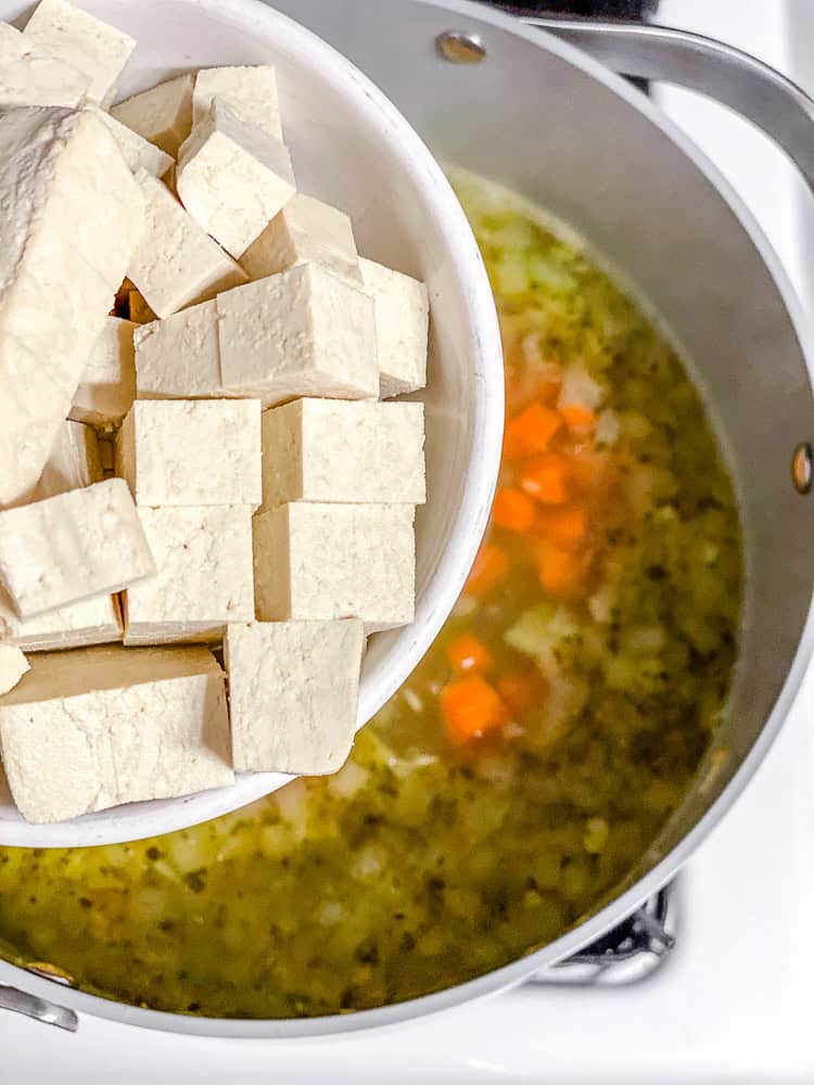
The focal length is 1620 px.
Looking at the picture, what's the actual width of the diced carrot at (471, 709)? 13 mm.
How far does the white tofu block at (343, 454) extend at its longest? 25 mm.
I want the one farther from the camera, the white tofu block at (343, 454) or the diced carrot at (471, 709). The diced carrot.
